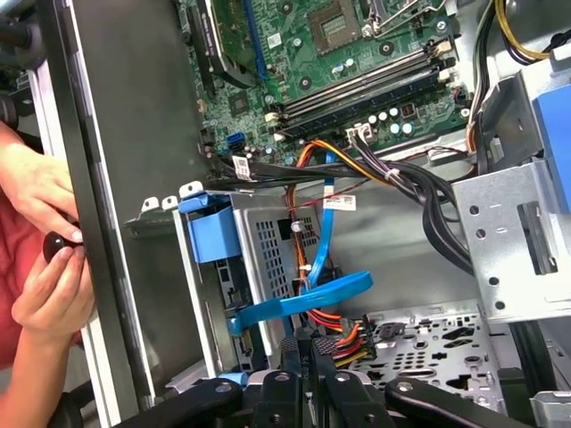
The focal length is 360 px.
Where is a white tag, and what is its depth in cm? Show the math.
Location: (241, 162)
Endpoints: (239, 157), (244, 179)
Size in pixels = √((244 − 239)² + (179 − 157)²) = 23 px
Actual size ≈ 1.8 cm
Distance from the camera = focal length × actual size / size in pixels = 360 × 1.8 / 23 = 28.2 cm
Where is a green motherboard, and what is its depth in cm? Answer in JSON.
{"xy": [316, 48], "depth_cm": 32.1}
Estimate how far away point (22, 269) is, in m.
0.651
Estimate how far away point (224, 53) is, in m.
0.285
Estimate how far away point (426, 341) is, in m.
0.255
